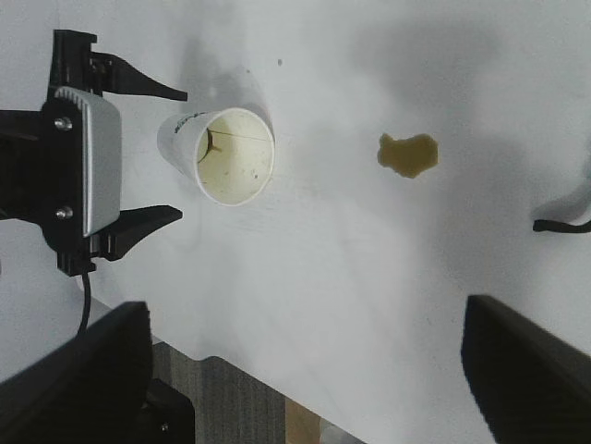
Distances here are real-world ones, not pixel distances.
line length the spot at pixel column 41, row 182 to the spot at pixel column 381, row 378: 0.28 m
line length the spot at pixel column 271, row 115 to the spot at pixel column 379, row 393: 0.26 m
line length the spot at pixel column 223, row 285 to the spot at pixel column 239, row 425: 1.46 m
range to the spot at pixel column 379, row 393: 0.38 m
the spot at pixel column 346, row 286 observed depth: 0.40 m
